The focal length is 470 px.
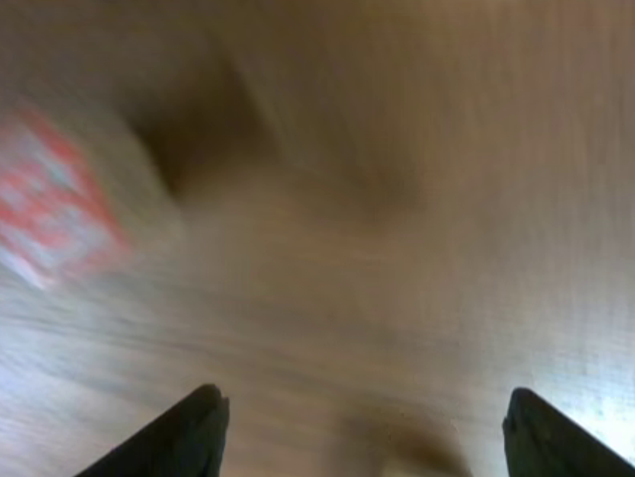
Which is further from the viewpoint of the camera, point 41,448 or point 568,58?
point 41,448

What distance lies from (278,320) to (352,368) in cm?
2.7

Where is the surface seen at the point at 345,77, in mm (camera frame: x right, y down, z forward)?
(7, -41, 119)

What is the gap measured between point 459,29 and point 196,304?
105 mm

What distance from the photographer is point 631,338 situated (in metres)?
0.125

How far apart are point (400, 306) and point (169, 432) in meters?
0.076

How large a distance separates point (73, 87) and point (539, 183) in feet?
0.414

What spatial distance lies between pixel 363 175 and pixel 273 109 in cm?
2.9

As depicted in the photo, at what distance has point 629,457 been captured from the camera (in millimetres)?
135

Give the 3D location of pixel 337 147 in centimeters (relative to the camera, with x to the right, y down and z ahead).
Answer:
(0.6, -2.4, 12.4)

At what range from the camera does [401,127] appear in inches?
4.72

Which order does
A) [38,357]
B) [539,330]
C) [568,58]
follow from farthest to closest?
[38,357]
[539,330]
[568,58]

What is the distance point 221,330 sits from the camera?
0.145m

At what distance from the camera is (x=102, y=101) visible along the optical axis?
0.431ft

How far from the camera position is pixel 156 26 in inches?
4.85

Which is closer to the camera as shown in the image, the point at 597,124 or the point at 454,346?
the point at 597,124

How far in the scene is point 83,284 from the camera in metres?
0.149

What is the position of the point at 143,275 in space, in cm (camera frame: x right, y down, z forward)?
(-5.1, 1.1, 14.5)

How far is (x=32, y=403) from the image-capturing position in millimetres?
165

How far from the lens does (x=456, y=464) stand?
14.6 centimetres

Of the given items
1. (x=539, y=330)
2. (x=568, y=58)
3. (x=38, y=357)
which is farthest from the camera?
(x=38, y=357)

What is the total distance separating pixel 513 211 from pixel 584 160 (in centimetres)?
2.2

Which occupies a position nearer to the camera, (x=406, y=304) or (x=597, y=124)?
(x=597, y=124)
